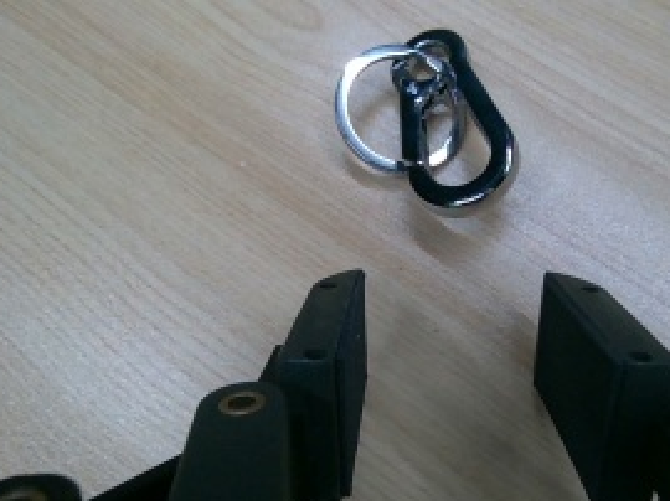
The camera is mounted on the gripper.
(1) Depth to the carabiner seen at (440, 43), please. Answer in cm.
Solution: About 12.1cm.
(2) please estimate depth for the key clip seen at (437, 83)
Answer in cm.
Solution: About 11.9cm.
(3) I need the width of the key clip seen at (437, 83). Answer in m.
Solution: About 0.030m.
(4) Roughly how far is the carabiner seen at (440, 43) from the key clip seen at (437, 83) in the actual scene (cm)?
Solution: About 1.0cm.
